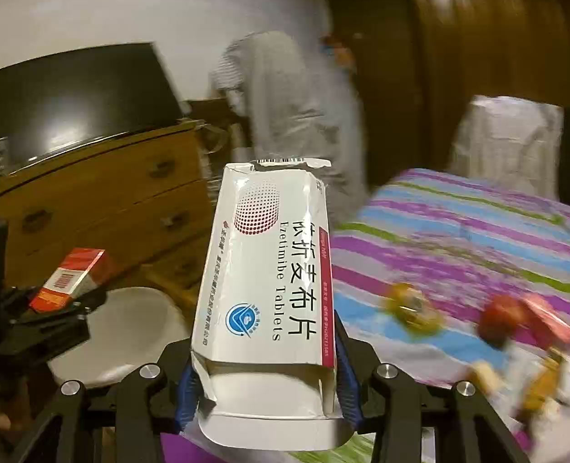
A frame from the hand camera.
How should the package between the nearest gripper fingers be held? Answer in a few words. Gently, without crushing it
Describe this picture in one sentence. A gripper holds a white package of tablets in a room with a striped tablecloth covered in blurry items, wooden drawers with a black screen, and another gripper holding a red box at the left.
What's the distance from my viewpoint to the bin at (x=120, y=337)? 48.3 centimetres
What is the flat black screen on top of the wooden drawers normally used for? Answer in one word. Viewing
